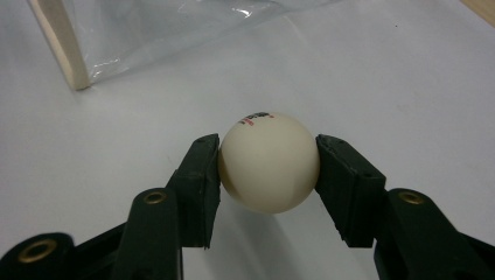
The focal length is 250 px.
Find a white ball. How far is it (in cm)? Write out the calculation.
Position in the image: (269, 161)
Edges: (220, 162), (319, 162)
Apparent size = 319 - 220 = 99 px
Physical size ≈ 3.1 cm
Depth = focal length * physical size / apparent size = 250 * 3.1 / 99 = 7.8 cm
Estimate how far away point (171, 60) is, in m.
0.178
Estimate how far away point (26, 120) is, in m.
0.150
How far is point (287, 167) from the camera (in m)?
0.072
